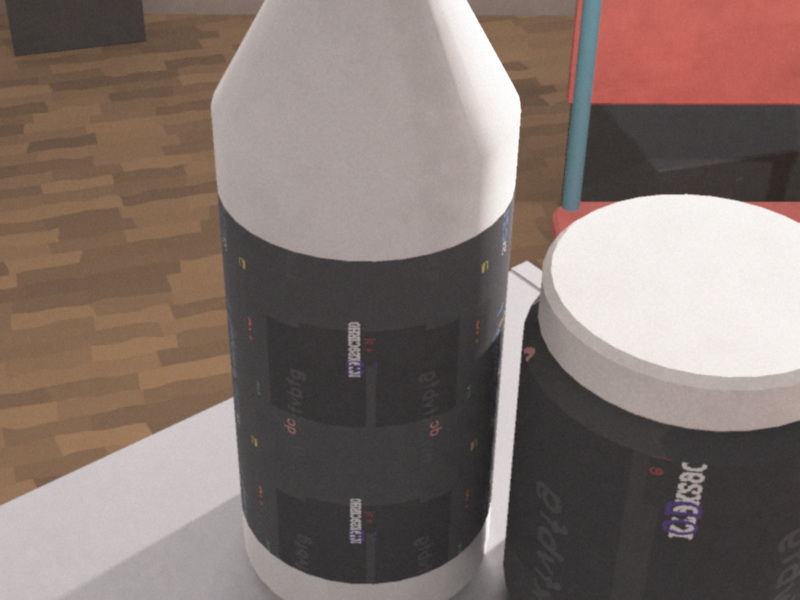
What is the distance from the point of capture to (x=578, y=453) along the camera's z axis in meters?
0.302

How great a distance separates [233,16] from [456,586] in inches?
138.25

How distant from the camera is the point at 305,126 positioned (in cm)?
27.7

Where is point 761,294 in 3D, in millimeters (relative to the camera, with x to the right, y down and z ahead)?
(80, -1, 302)

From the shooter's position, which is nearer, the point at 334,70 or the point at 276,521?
the point at 334,70

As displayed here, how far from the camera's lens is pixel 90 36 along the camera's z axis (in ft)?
11.655

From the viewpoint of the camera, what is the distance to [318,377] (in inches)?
12.15

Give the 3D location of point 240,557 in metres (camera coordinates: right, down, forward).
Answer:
(-0.044, 0.070, 0.374)

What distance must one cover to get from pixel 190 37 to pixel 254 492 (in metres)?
3.407

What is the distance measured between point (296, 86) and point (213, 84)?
3.217 m

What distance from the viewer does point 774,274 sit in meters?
0.308

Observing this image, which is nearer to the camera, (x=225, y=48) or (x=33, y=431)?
(x=33, y=431)

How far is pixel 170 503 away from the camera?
0.390 meters

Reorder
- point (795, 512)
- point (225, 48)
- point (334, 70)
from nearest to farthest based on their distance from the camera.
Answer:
point (334, 70)
point (795, 512)
point (225, 48)

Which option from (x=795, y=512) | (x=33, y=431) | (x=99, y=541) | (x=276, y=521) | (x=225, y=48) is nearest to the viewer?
(x=795, y=512)

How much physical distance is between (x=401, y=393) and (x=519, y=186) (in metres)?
2.775

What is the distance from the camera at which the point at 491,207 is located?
0.296m

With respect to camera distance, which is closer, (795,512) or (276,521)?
(795,512)

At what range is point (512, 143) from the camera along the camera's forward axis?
0.296 meters

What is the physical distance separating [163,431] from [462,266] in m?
0.165

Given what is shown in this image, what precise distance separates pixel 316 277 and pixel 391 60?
0.163 feet

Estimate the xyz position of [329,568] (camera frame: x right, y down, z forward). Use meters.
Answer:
(-0.018, 0.068, 0.346)

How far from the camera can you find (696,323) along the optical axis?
293mm
